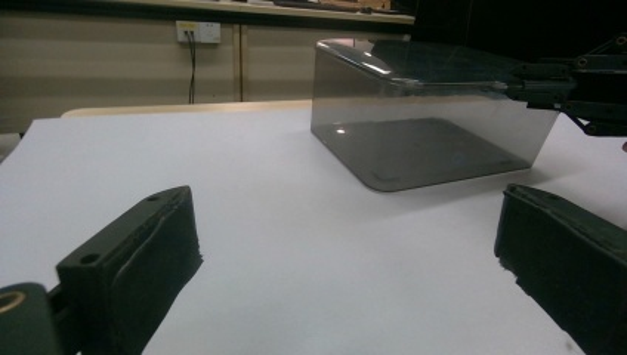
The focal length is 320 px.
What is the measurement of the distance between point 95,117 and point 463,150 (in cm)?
40.8

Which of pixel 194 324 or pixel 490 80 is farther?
pixel 490 80

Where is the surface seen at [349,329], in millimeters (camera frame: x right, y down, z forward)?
(19, 81, 172)

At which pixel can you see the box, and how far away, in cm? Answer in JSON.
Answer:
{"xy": [428, 123], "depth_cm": 26.4}

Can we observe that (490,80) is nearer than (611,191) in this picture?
Yes

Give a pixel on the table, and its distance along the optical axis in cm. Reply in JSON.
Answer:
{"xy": [281, 222], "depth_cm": 24.3}

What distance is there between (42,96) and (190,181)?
1.344m

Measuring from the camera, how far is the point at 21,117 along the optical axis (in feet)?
3.964

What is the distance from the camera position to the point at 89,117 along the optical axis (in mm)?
374

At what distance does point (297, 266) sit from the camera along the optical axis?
0.206 m

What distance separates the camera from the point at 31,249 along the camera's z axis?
0.199 meters

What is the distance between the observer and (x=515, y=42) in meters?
1.272

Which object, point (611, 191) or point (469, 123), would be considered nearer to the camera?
point (469, 123)

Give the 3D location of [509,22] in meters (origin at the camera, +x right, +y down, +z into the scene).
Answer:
(0.777, -0.617, 1.267)

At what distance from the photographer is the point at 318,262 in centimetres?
21.1

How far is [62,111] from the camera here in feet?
4.128

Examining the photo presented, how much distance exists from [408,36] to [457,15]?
0.227 meters

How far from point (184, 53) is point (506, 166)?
1.337 meters

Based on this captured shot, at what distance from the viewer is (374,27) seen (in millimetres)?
1272
